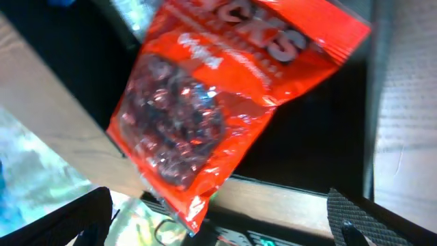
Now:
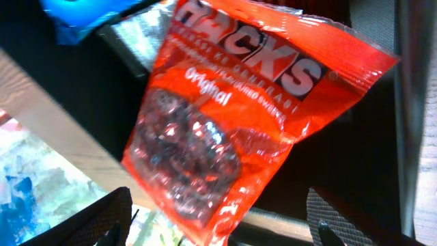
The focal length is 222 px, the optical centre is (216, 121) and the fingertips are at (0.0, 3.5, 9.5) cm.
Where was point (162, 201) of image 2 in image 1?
[146, 167]
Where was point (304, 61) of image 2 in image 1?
[290, 32]
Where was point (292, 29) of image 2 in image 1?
[285, 1]
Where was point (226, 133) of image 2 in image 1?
[214, 97]
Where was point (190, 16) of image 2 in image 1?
out of view
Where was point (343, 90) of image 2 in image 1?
[322, 59]
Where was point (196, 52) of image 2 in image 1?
[190, 18]
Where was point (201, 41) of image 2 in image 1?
[195, 8]
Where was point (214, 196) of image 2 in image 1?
[197, 159]
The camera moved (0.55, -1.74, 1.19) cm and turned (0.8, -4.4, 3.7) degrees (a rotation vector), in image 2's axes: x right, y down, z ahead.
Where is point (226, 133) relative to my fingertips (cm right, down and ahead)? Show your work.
Match in image 1: (214, 97)
Lens distortion: small
With the camera's turn undone = (214, 97) rotated by (-0.8, 4.4, -3.7) degrees = (230, 100)
Parallax in y = 100 - 133 = -33 px
Pixels from centre = 100 - 121 = -21 px
Depth = (focal length * move down - pixels from centre * move ahead) / parallax = (222 * (-1.74) - (-21) * 1.19) / (-33) = (-386.28 - (-24.99)) / (-33) = -361.29 / (-33) = 10.9 cm
Right of the camera = (x - centre x) * depth / focal length = (226 - 216) * 10.9 / 222 = 0.5 cm
Down from the camera = (y - centre y) * depth / focal length = (133 - 121) * 10.9 / 222 = 0.6 cm
From the fingertips = (right, down, depth) - fingertips = (0.5, 0.6, 10.9) - (0.0, 3.5, 9.5) = (0.5, -2.9, 1.4) cm
Between the fingers? no
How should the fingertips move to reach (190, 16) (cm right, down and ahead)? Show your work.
Match in image 1: out of view, so can't triangulate
Estimated depth ~ 11.9 cm
Right of the camera = (x - centre x) * depth / focal length = (190 - 216) * 11.9 / 222 = -1.4 cm
Down from the camera = (y - centre y) * depth / focal length = (16 - 121) * 11.9 / 222 = -5.6 cm
From the fingertips = (right, down, depth) - fingertips = (-1.4, -5.6, 11.9) - (0.0, 3.5, 9.5) = (-1.4, -9.1, 2.4) cm
Between the fingers? no
